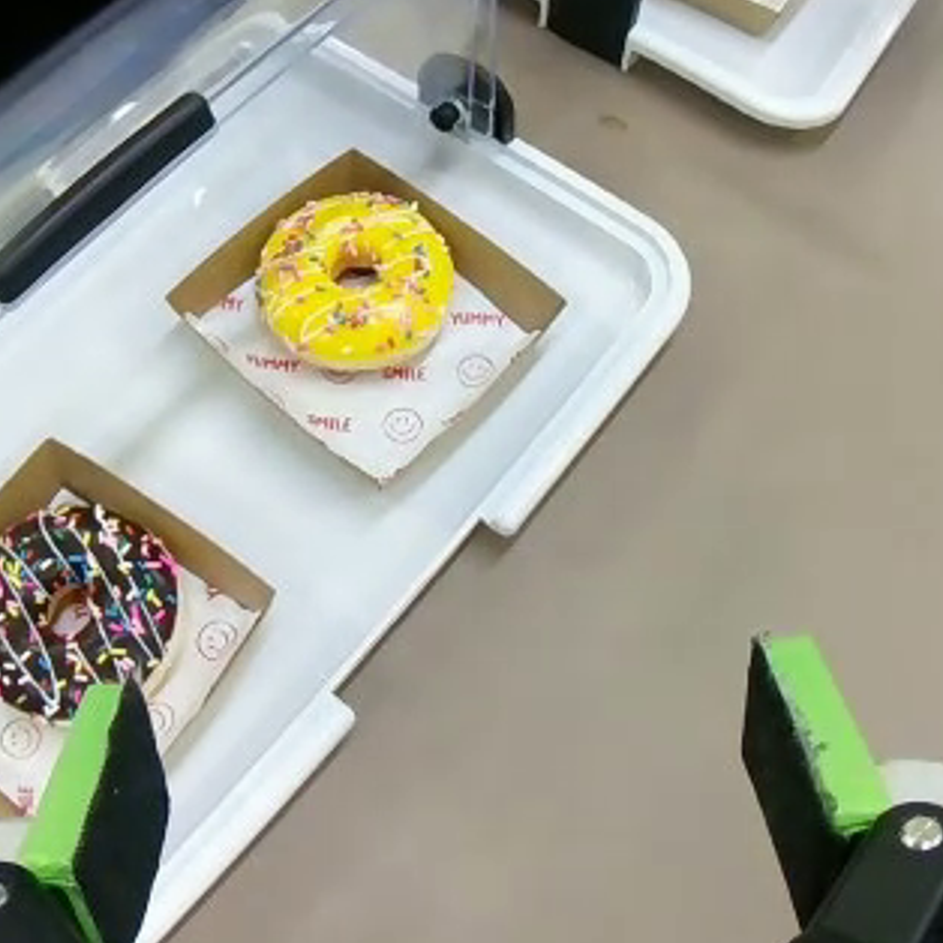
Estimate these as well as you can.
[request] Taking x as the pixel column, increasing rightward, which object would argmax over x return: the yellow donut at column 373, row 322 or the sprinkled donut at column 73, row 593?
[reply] the yellow donut
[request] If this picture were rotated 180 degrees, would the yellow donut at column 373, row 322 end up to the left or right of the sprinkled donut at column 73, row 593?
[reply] left
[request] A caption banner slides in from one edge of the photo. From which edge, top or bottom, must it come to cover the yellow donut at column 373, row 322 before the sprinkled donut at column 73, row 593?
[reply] top
